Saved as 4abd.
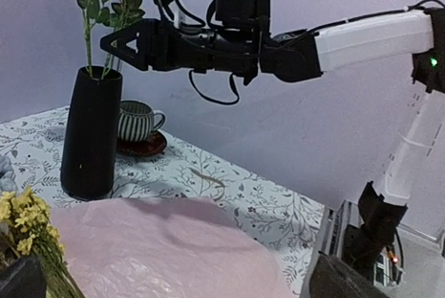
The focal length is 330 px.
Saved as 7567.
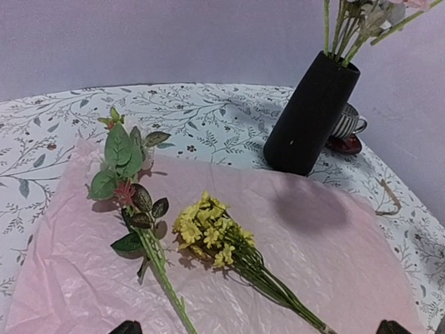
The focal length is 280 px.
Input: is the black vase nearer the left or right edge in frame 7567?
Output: right
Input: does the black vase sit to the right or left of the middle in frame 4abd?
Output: left
